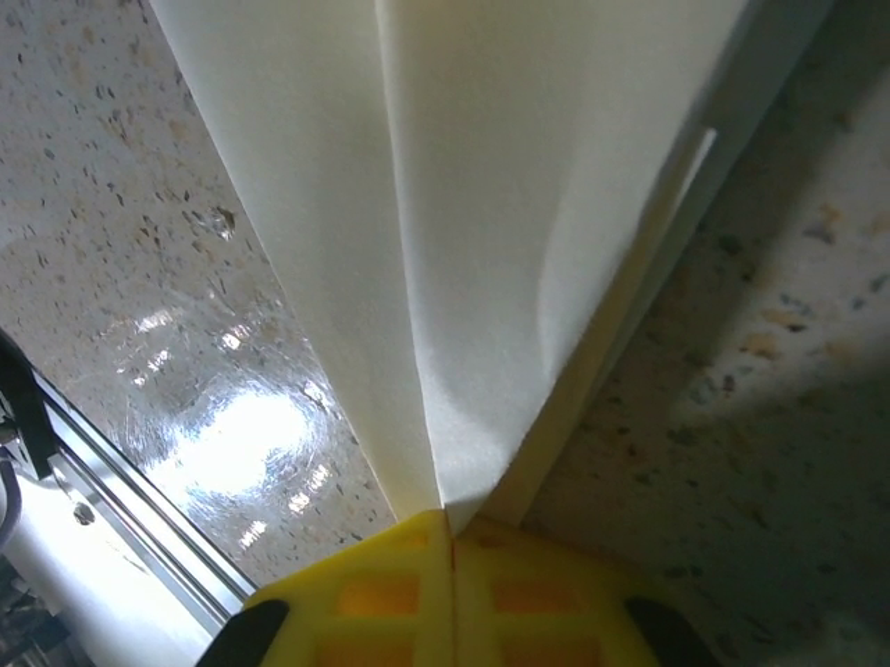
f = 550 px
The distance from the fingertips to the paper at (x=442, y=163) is 6.3 centimeters.
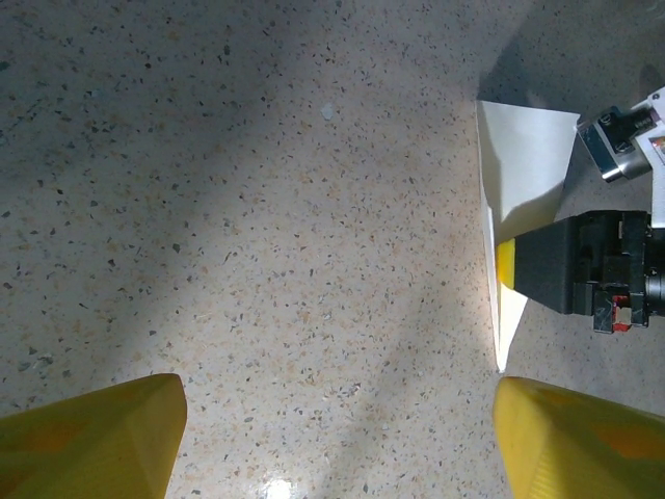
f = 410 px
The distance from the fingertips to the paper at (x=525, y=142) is 30.4 centimeters.
